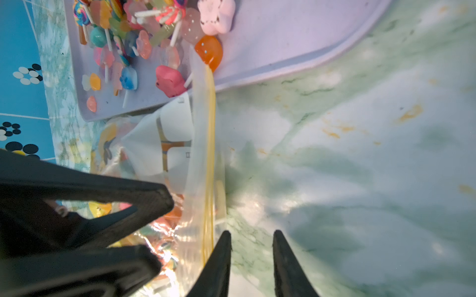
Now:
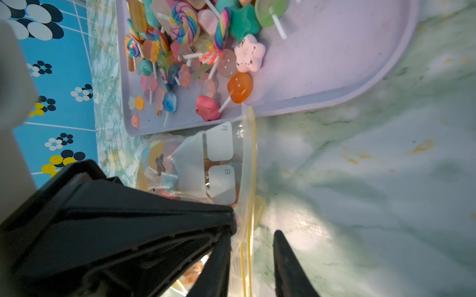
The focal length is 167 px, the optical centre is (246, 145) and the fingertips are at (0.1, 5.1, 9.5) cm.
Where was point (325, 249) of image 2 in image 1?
[304, 234]
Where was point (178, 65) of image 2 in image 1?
[135, 32]
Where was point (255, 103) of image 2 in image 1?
[225, 74]
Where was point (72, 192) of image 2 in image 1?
out of view
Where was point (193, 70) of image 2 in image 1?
[151, 34]
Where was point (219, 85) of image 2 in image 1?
[185, 54]
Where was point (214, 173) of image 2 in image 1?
[173, 157]
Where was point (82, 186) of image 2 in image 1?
out of view
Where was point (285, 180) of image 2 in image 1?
[260, 161]
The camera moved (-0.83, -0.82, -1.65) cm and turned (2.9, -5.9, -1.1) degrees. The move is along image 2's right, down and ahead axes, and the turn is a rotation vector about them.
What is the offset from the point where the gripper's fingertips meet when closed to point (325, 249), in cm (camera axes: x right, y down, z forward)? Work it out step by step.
In image 1: (304, 234)
Lens distortion: small
With the camera's turn undone = (304, 234) rotated by (-2.9, 5.9, 1.1) degrees = (324, 251)
Shift in y = 251 - 249 = 2 px, too small to triangulate
Depth by eye ≈ 10.7 cm
Right of the camera ≈ 5.0 cm
Down from the camera ≈ 6.2 cm
Offset = (right, down, depth) - fingertips = (5.0, 6.2, 10.7) - (0.1, 5.1, 9.5) = (4.9, 1.1, 1.2) cm
Would closing now pinch that exact spot? maybe
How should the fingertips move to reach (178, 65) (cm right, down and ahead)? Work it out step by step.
In image 1: (135, 32)
Lens distortion: small, but non-square pixels can throw off triangulation
Depth by eye ≈ 18.5 cm
Right of the camera ≈ -7.7 cm
Down from the camera ≈ -8.4 cm
Offset = (right, down, depth) - fingertips = (-7.7, -8.4, 18.5) - (0.1, 5.1, 9.5) = (-7.8, -13.5, 9.0) cm
Would closing now pinch that exact spot? no
